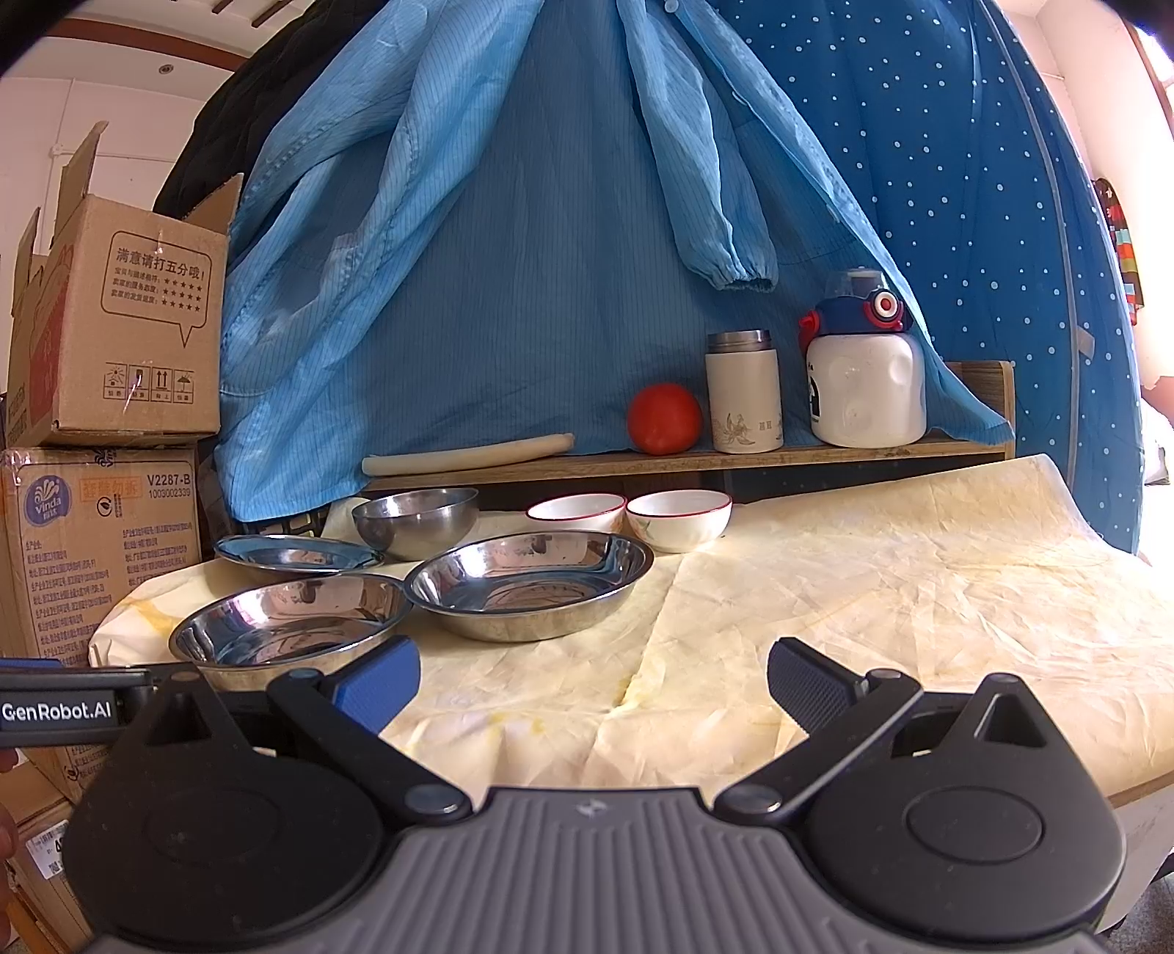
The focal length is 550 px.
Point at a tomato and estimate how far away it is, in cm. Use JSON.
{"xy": [665, 419], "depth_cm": 48.5}
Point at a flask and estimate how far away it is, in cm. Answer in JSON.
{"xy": [743, 393], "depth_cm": 44.8}
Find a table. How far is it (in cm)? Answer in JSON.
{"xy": [918, 580], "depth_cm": 29.5}
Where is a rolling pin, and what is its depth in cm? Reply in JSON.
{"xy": [470, 453], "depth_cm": 54.0}
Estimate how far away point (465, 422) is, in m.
0.59
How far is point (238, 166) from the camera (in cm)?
44.7
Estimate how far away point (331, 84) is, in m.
0.37
